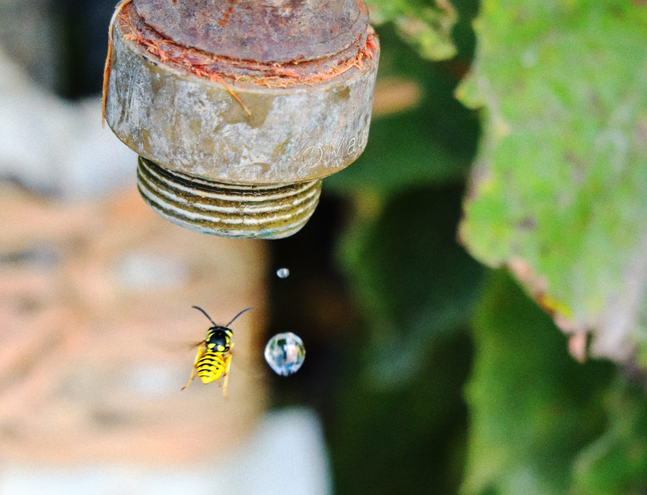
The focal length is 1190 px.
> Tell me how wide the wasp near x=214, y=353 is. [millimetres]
6
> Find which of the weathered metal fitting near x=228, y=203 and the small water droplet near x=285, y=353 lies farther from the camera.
small water droplet
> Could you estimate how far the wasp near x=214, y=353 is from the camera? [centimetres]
19.3
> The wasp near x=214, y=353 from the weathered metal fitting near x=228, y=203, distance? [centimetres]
4.5
